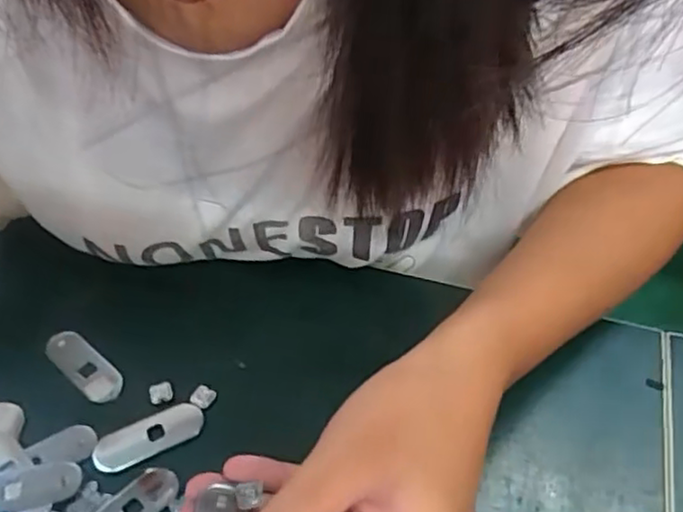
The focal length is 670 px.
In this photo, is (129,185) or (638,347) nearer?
(129,185)

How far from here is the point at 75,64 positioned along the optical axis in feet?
0.795

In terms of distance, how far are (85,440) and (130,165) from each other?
128 mm

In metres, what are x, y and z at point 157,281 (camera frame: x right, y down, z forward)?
(-0.101, 0.014, 0.367)

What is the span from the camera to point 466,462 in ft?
0.762

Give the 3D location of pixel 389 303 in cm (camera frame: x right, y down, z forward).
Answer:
(2.5, 2.5, 34.8)

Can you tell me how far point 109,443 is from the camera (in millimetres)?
303

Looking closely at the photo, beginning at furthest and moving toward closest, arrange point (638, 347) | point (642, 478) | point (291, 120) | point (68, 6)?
1. point (638, 347)
2. point (642, 478)
3. point (291, 120)
4. point (68, 6)

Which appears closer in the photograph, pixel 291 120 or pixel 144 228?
pixel 291 120

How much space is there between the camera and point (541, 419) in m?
0.318

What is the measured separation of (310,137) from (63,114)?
0.321 ft

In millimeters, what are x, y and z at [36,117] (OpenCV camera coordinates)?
(-120, -55, 263)

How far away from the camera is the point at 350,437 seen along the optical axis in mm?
225

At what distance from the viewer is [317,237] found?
329 mm

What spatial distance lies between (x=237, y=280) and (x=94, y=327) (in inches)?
3.13

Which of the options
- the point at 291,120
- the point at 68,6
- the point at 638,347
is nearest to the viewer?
the point at 68,6

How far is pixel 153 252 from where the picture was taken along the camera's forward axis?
331 mm

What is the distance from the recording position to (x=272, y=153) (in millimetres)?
287

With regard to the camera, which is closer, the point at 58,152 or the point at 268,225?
the point at 58,152

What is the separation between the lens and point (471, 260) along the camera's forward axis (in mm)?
411

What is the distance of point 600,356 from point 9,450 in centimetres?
28.6

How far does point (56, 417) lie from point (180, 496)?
0.075 metres

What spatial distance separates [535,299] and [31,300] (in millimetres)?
274
